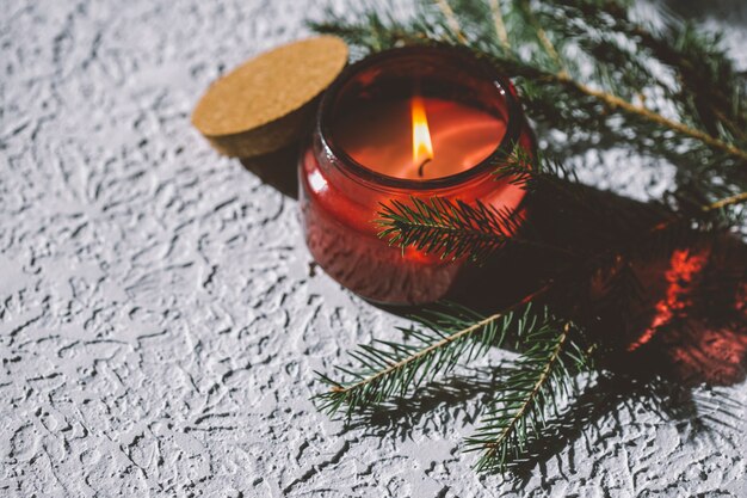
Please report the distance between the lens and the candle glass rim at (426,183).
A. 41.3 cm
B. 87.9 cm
A
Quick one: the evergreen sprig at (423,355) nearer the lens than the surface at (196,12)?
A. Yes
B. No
A
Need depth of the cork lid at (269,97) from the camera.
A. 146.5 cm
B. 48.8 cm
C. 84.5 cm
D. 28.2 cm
B
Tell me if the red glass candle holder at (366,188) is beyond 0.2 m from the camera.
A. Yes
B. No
A
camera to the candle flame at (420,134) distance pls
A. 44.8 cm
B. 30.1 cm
A
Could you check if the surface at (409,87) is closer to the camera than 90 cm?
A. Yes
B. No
A
